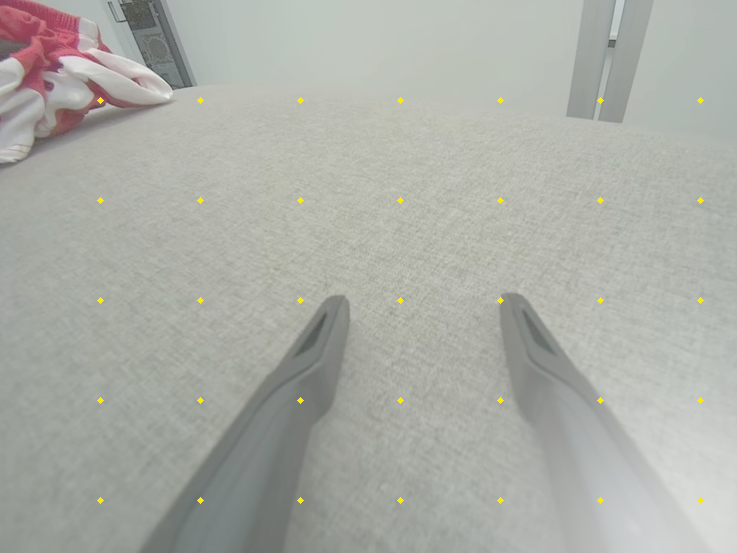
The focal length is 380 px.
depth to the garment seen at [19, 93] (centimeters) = 30.8
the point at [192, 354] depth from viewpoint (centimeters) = 11.5
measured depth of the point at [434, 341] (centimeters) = 10.2
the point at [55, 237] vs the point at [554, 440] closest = point at [554, 440]
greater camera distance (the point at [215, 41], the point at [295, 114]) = point at [215, 41]
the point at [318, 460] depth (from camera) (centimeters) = 8.5
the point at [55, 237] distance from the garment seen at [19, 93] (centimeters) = 21.2
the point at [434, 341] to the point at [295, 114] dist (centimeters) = 23.2
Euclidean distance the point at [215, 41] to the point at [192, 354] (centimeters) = 107.0
